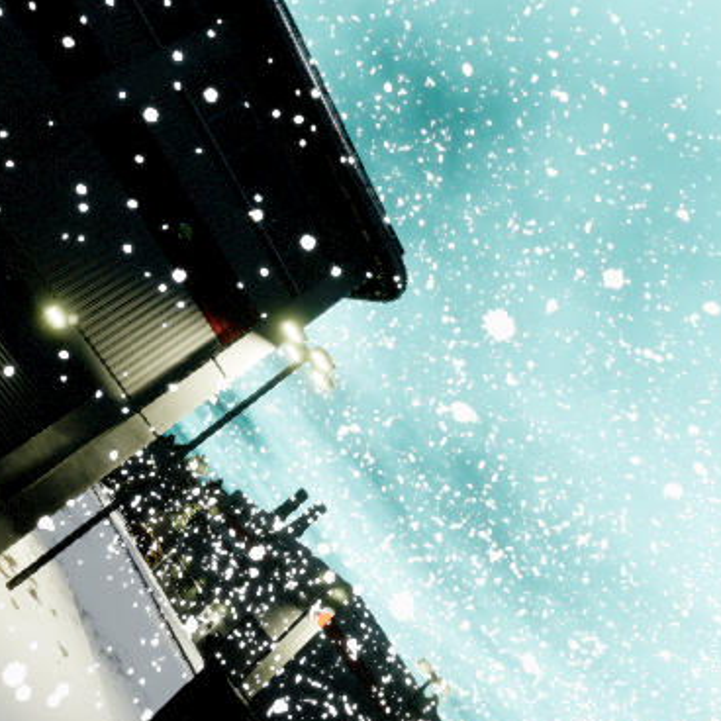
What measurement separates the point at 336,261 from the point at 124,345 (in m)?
7.13

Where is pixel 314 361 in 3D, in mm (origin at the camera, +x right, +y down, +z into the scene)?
(-1492, -58, 19411)

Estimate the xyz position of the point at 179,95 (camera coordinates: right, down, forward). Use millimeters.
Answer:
(-5124, -7475, 16878)

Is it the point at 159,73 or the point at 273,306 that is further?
the point at 273,306

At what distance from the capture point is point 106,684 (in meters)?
19.4

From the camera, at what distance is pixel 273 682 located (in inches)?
1740

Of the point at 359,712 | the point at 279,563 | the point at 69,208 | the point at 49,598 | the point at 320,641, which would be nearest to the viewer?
the point at 69,208

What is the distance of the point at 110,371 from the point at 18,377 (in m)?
2.25

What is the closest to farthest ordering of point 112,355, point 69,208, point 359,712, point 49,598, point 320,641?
point 69,208 → point 112,355 → point 49,598 → point 320,641 → point 359,712

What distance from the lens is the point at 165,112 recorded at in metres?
16.8

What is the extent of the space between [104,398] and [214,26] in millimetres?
10830

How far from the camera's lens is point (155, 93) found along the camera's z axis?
53.7ft

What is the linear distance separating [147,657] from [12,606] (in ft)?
51.7

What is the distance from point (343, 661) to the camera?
1869 inches

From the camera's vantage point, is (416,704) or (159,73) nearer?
(159,73)

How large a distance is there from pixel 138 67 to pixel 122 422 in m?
9.59

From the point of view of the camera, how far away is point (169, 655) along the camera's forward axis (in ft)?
117

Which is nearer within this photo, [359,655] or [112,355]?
[112,355]

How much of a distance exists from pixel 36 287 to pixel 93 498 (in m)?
49.9

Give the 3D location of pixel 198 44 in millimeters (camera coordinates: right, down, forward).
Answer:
(-4566, -8879, 16741)

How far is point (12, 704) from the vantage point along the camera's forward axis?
11.4 meters

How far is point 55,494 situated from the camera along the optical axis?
54.8 ft

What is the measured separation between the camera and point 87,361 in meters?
16.7
